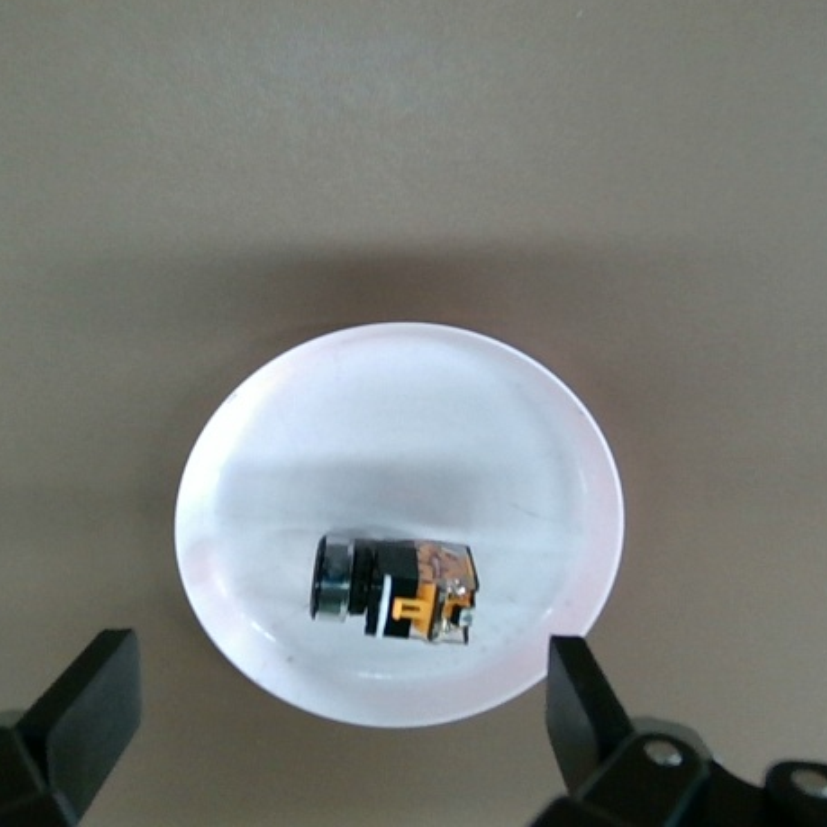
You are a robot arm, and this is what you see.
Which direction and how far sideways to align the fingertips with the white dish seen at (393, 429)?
Right 1.1 centimeters.
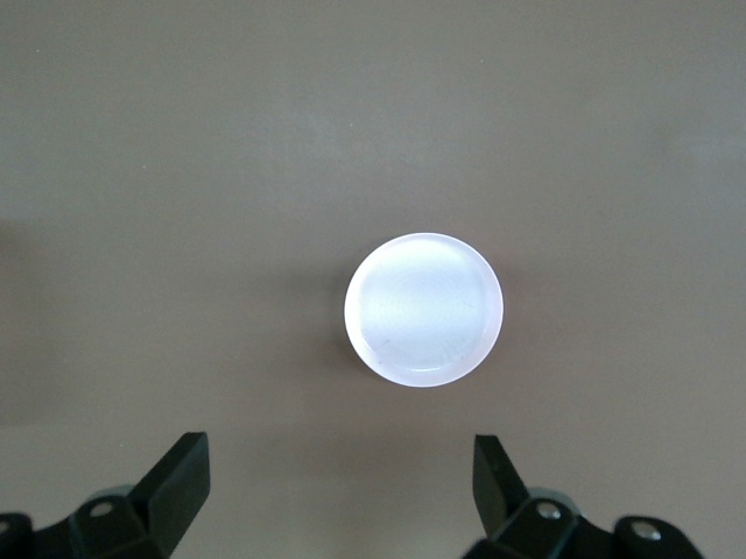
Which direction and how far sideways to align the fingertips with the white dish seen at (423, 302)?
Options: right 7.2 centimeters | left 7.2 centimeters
right 7.2 centimeters
